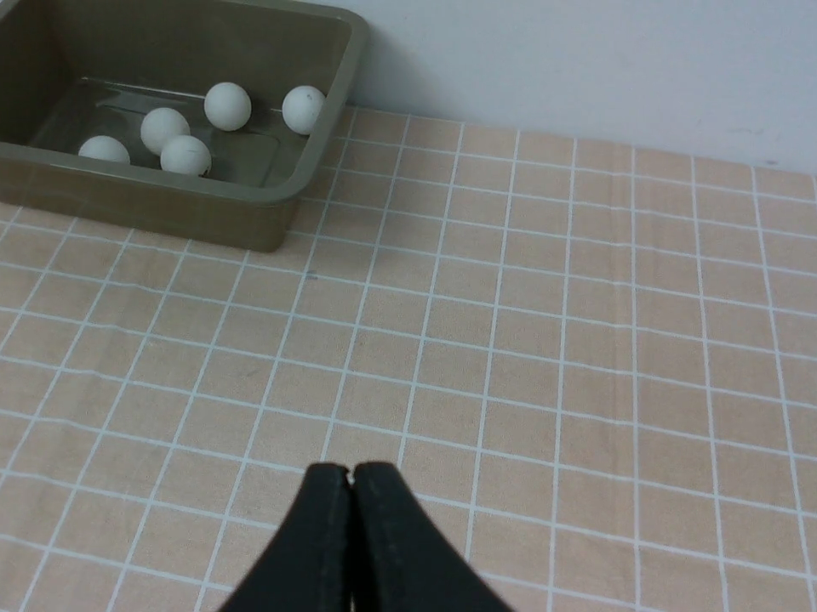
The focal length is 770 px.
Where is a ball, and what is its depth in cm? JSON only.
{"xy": [227, 104], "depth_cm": 64.4}
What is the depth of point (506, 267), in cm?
57.8
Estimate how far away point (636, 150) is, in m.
0.65
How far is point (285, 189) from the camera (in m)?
0.50
